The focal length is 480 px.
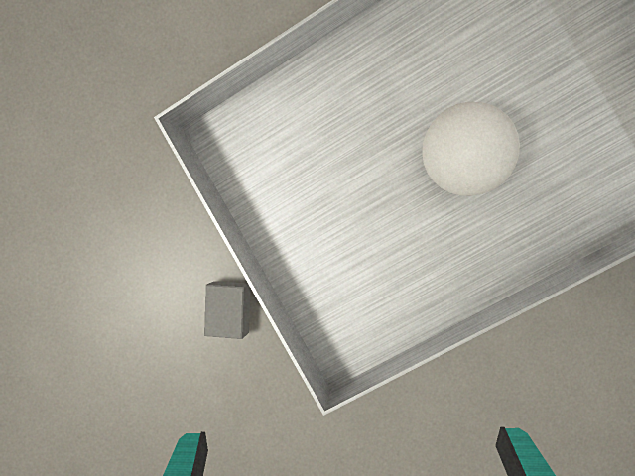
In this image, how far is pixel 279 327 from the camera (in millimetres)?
311

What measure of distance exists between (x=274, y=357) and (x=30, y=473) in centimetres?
22.3

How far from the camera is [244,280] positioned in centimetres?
35.2

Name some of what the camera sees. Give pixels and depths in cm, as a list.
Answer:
- tray (364,192): 33.3 cm
- ball (470,149): 26.8 cm
- block (227,309): 33.5 cm

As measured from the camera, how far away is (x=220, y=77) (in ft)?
1.00

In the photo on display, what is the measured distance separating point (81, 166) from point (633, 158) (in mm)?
384

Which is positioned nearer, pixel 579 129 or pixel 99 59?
pixel 579 129

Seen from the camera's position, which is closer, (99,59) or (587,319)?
(587,319)

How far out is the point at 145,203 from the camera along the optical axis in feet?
1.18

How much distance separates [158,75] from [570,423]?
0.38m

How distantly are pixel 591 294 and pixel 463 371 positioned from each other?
0.10 metres

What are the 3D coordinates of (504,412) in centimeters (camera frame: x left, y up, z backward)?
(-12.8, -12.0, -33.2)

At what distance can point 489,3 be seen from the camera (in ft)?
1.04

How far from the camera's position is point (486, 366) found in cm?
33.2

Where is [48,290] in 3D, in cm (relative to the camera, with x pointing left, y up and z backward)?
(20.8, -4.0, -37.3)

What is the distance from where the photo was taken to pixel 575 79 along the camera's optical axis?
1.021 ft

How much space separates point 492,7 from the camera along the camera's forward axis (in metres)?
0.32
